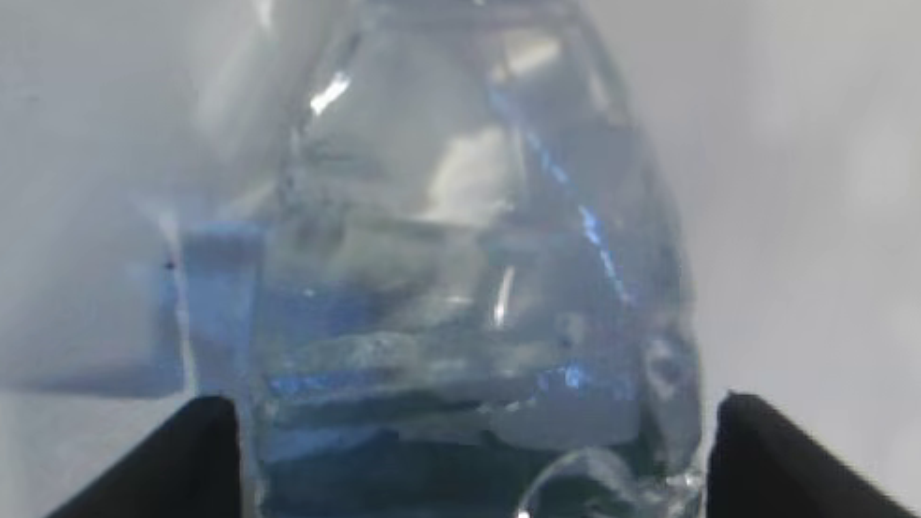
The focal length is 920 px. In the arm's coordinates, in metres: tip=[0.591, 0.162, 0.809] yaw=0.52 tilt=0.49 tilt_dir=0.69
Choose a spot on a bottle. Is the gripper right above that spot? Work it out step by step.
Bottle: pixel (423, 479)
Spot straight below the gripper: (476, 462)
Offset right in the image ≈ -0.012 m
Offset up in the image ≈ 0.007 m
Image right, in the arm's axes = (cos(yaw), sin(yaw)) = (cos(0.52), sin(0.52)) = (0.868, 0.497)
Image up, in the arm's axes = (-sin(yaw), cos(yaw)) = (-0.497, 0.868)
Move = offset right · image right + offset up · image up = -0.012 · (0.868, 0.497) + 0.007 · (-0.497, 0.868) = (-0.014, 0.000) m
New position = tip + move = (0.591, 0.162) + (-0.014, 0.000) = (0.577, 0.162) m
Distance to move = √((-0.014)² + 0.000²) = 0.014 m
Lined up (within 0.02 m)? 0.014 < 0.02, so yes
